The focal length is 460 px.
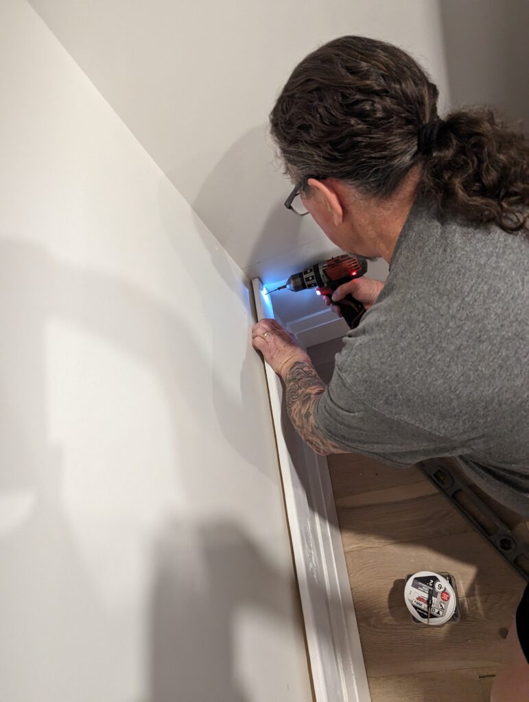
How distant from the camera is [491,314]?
604mm

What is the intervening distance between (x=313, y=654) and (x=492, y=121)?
1040 millimetres

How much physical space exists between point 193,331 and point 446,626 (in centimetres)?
101

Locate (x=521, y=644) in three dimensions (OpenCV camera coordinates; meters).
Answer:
(0.43, 0.50, 0.77)

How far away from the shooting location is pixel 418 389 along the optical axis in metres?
0.63

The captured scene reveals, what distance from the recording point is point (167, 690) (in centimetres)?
59

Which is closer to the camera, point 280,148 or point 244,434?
point 280,148

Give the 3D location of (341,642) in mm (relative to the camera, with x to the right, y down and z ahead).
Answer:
(189, 720, 1131)

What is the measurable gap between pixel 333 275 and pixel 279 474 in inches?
21.2

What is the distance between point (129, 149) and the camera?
0.91 m

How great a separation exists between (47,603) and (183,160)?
0.87 meters

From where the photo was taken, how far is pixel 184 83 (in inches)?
34.4

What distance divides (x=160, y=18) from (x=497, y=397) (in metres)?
0.81

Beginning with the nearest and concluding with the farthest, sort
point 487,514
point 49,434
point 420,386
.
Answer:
1. point 49,434
2. point 420,386
3. point 487,514

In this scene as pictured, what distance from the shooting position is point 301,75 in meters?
0.69

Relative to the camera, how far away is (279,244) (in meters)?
1.29

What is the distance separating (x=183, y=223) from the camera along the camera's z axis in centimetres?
105

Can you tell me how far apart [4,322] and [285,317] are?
117 centimetres

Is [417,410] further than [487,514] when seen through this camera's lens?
No

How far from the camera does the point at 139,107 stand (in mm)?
900

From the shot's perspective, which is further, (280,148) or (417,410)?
(280,148)

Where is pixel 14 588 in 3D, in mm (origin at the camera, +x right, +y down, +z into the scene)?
(-242, 231, 445)

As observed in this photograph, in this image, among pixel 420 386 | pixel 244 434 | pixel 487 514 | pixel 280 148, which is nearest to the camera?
pixel 420 386
